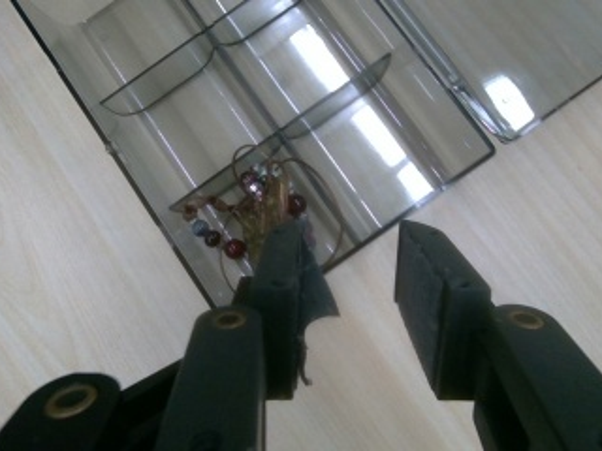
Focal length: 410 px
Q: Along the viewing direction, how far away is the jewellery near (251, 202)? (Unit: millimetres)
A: It's 187 millimetres away.
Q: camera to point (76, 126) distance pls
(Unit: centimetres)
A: Close to 21.5 centimetres.
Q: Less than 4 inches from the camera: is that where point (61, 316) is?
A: No
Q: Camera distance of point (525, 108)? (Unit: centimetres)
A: Roughly 19.5 centimetres.
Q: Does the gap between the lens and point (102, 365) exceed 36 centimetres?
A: No
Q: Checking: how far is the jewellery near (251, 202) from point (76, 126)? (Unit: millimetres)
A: It's about 107 millimetres.
